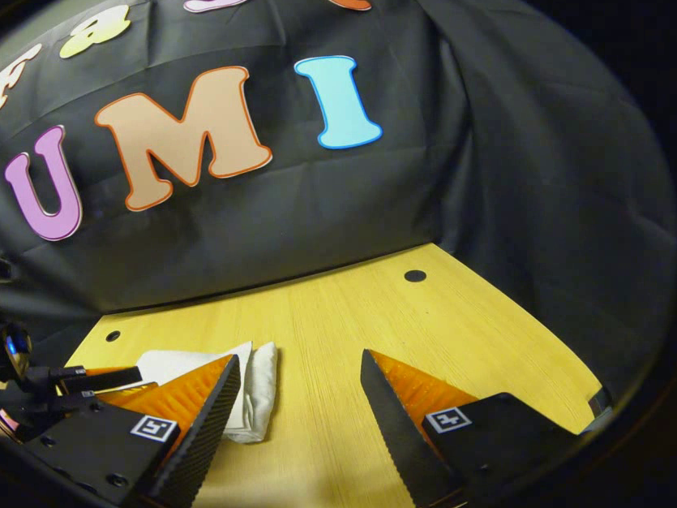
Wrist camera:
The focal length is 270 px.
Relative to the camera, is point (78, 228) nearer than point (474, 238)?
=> Yep.
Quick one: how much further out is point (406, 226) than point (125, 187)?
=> 298 millimetres.
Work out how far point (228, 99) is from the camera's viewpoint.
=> 429 millimetres.
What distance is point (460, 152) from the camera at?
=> 733 millimetres.
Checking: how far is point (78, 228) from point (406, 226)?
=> 899 millimetres.
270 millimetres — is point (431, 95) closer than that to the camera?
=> Nope.
